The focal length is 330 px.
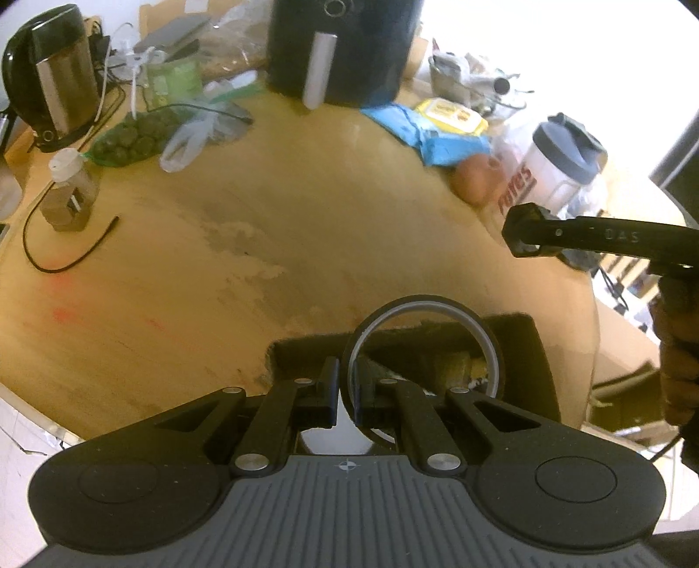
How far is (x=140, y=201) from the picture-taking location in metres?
0.340

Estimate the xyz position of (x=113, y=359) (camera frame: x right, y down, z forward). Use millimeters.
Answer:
(-224, 65, 248)

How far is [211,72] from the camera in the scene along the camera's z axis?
19.23 inches

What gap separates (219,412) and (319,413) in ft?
0.096

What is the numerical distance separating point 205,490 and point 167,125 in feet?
1.590

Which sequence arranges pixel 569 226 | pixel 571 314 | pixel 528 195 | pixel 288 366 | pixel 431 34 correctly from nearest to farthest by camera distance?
1. pixel 569 226
2. pixel 288 366
3. pixel 528 195
4. pixel 571 314
5. pixel 431 34

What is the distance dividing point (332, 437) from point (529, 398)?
0.187m

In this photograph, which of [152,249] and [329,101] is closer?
[152,249]

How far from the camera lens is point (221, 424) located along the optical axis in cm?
7.3

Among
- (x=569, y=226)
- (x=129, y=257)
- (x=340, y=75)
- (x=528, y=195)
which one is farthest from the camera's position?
(x=340, y=75)

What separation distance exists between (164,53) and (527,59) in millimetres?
733

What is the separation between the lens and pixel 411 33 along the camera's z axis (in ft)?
1.353

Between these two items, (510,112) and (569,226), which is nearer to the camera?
(569,226)

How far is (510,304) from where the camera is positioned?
1.203 feet

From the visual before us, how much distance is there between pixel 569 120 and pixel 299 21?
40.5cm

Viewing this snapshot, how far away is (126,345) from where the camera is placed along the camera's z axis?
0.259 m

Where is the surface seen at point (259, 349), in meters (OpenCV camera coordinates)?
(-0.079, 0.053, 0.286)

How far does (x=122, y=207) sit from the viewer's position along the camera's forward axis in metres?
0.332

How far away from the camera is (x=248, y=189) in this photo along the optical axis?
1.236 feet

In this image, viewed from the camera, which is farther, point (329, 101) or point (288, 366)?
point (329, 101)

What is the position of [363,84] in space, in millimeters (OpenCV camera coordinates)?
(28, -354, 472)

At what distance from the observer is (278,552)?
38 millimetres

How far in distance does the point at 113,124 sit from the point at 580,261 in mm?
831
